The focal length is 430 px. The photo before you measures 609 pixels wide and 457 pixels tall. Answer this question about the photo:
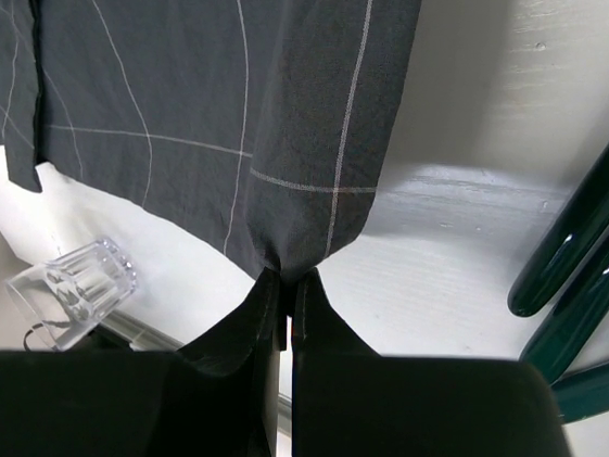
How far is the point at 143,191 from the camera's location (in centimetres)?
28.5

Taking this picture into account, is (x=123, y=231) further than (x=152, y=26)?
Yes

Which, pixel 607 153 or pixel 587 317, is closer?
pixel 607 153

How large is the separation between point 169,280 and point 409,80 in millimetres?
289

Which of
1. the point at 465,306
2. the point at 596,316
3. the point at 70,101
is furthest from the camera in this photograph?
the point at 70,101

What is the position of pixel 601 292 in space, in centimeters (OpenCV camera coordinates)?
(9.5, 2.0, 13.4)

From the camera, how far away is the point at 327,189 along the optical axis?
0.428ft

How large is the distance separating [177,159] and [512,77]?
18.0 cm

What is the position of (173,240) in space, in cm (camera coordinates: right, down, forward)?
(-10.0, 0.9, 32.6)

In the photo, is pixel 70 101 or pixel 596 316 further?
pixel 70 101

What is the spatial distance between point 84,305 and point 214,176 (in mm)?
237

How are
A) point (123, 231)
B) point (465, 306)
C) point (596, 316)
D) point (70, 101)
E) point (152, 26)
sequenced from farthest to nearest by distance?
1. point (123, 231)
2. point (70, 101)
3. point (152, 26)
4. point (465, 306)
5. point (596, 316)

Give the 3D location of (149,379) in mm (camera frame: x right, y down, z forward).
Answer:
(-12, 12, 33)

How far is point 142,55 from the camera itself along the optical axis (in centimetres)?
22.2

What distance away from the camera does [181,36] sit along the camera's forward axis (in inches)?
7.76

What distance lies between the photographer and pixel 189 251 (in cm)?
31.9

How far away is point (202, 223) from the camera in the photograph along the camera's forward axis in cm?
25.8

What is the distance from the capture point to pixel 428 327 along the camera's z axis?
0.670 ft

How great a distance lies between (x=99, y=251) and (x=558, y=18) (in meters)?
0.403

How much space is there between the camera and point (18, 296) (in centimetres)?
37.0

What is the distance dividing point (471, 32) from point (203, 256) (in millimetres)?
236

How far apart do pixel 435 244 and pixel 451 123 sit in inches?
2.09

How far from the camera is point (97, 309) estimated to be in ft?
1.295
